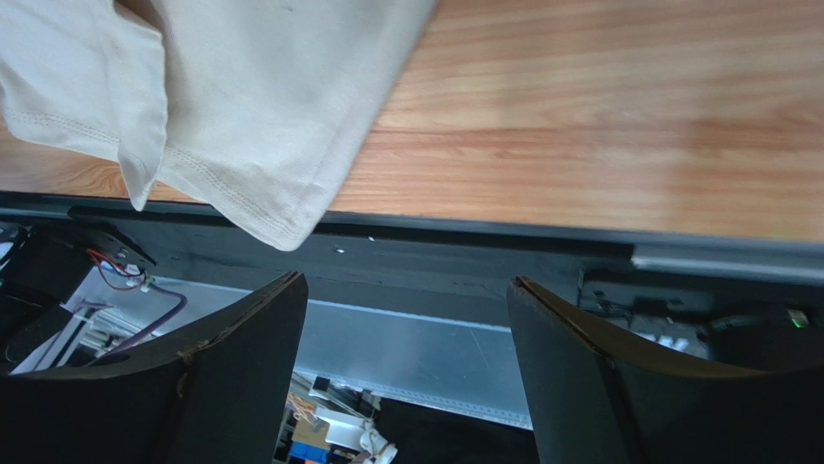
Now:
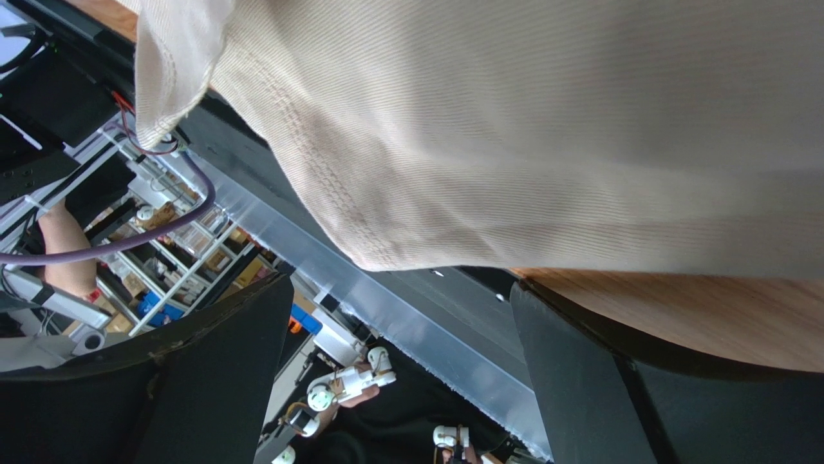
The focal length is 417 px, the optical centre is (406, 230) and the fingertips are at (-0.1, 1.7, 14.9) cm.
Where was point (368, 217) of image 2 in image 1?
[268, 210]
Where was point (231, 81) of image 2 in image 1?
[173, 171]
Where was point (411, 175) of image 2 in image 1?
[277, 173]
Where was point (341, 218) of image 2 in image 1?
[256, 219]
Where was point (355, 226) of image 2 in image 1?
[264, 220]
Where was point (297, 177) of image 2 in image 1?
[224, 207]
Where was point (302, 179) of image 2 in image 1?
[227, 206]
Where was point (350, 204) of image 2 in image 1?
[257, 208]
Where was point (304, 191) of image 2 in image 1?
[231, 212]
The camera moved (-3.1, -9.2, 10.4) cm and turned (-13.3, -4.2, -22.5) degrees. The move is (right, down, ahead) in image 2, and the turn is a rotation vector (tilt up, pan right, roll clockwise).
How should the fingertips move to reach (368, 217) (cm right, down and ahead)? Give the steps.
Match in image 1: (268, 210)
Lens distortion: small
Corrected for the turn = (268, 210) rotated by (13.3, 4.2, 22.5) degrees = (332, 66)
Disparity in y = 66 - 217 = -151 px
Pixels from centre = 66 - 230 = -164 px
Depth = (focal length * move down - pixels from centre * move ahead) / disparity = (417 * (-9.2) - (-164) * 10.4) / (-151) = (-3836.4 - (-1705.6)) / (-151) = -2130.8 / (-151) = 14.1 cm
Right of the camera = (x - centre x) * depth / focal length = (368 - 406) * 14.1 / 417 = -1.3 cm
Down from the camera = (y - centre y) * depth / focal length = (217 - 230) * 14.1 / 417 = -0.4 cm
From the fingertips = (right, down, depth) - fingertips = (-1.3, -0.4, 14.1) - (-0.1, 1.7, 14.9) = (-1.2, -2.1, -0.8) cm
If I closed now, would that point be between the fingertips? no
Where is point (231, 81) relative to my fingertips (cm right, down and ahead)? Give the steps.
Match in image 1: (173, 171)
Lens distortion: small
Corrected for the turn = (173, 171) rotated by (13.3, 4.2, 22.5) degrees = (254, -12)
Disparity in y = -12 - 81 = -93 px
Pixels from centre = -12 - 230 = -242 px
Depth = (focal length * move down - pixels from centre * move ahead) / disparity = (417 * (-9.2) - (-242) * 10.4) / (-93) = (-3836.4 - (-2516.8)) / (-93) = -1319.6 / (-93) = 14.2 cm
Right of the camera = (x - centre x) * depth / focal length = (231 - 406) * 14.2 / 417 = -6.0 cm
Down from the camera = (y - centre y) * depth / focal length = (81 - 230) * 14.2 / 417 = -5.1 cm
From the fingertips = (right, down, depth) - fingertips = (-6.0, -5.1, 14.2) - (-0.1, 1.7, 14.9) = (-5.9, -6.8, -0.7) cm
If I closed now, would that point be between the fingertips? no
